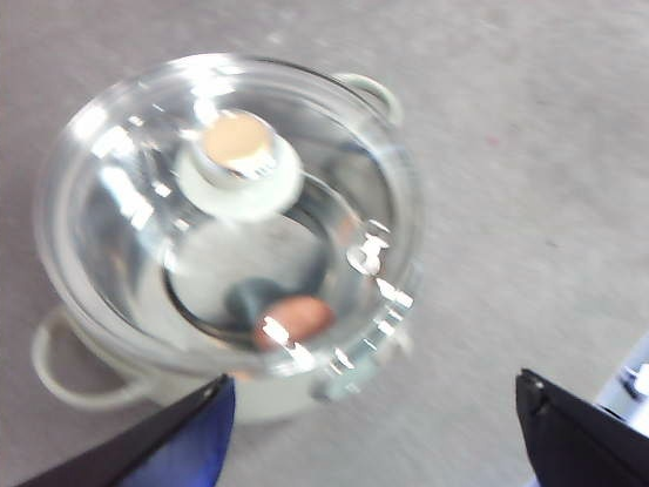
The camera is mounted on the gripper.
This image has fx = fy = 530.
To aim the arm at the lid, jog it 9 cm to the left and 0 cm up.
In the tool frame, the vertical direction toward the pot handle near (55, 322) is down.
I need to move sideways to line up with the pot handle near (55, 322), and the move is 19 cm to the left.
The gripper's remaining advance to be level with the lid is 19 cm.
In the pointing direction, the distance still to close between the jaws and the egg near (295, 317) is 24 cm.
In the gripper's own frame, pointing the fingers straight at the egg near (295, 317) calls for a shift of 6 cm to the left and 9 cm down.
